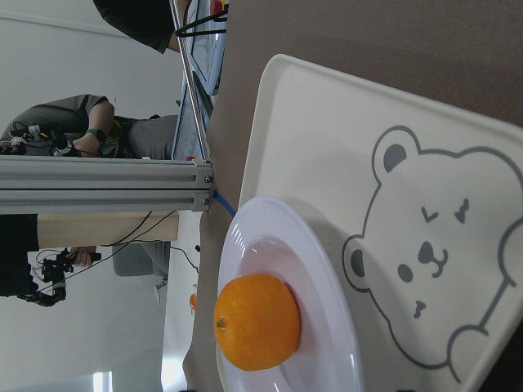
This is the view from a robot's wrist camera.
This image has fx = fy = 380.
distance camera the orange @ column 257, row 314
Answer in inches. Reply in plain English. Along the camera's viewing axis, the orange @ column 257, row 314 is 10.9in out.
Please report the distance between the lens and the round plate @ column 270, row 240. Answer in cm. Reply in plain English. The camera sees the round plate @ column 270, row 240 at a depth of 30.3cm.
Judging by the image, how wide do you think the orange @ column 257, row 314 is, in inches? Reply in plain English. The width of the orange @ column 257, row 314 is 2.5in.
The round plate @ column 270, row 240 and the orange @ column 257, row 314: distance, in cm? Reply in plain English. Between the round plate @ column 270, row 240 and the orange @ column 257, row 314, the distance is 5.9cm.
